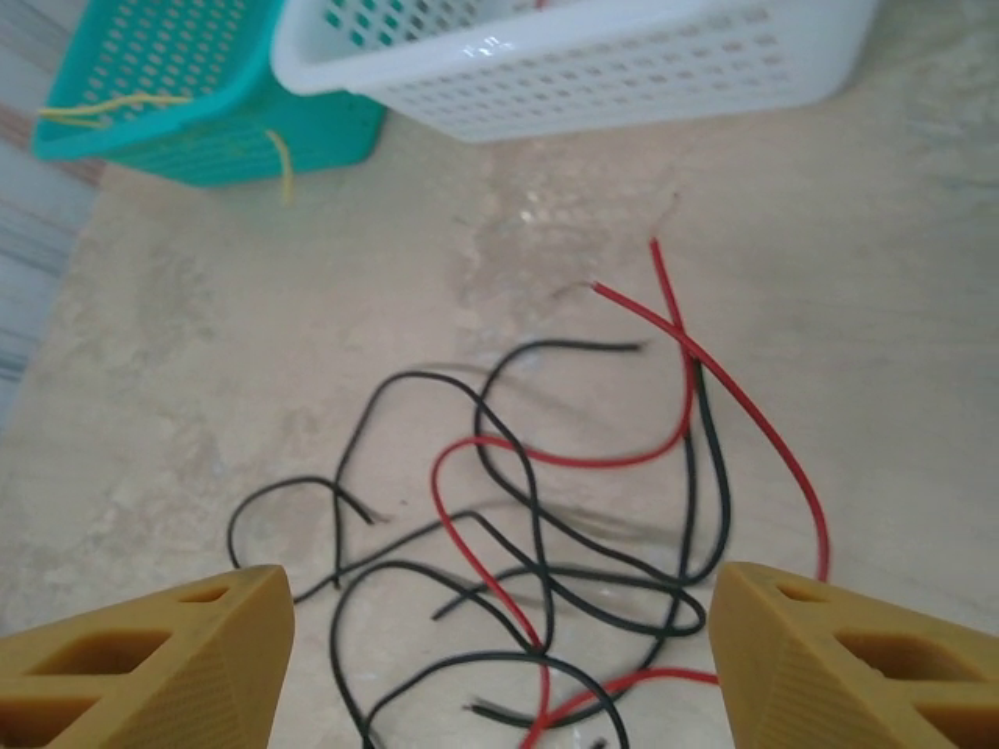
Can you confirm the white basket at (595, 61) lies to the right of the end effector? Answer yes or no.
Yes.

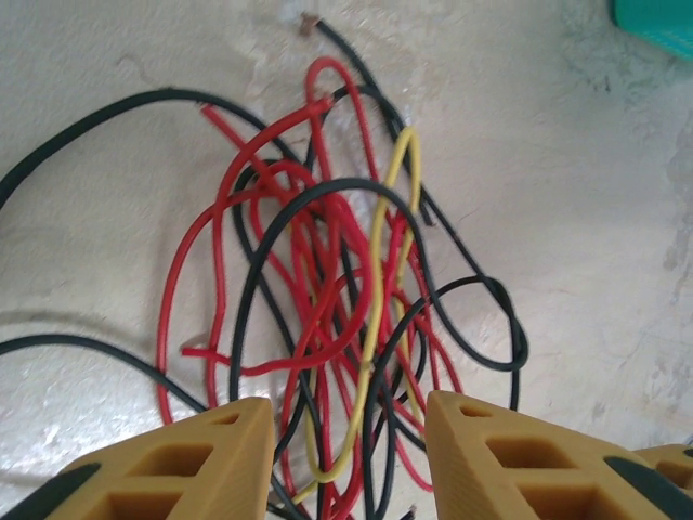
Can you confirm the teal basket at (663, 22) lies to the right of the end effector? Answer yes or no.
Yes.

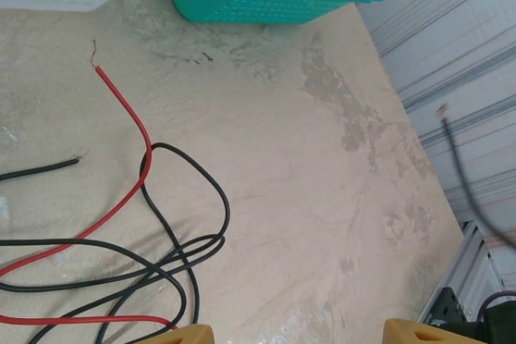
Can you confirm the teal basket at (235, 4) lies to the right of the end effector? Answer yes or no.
No.

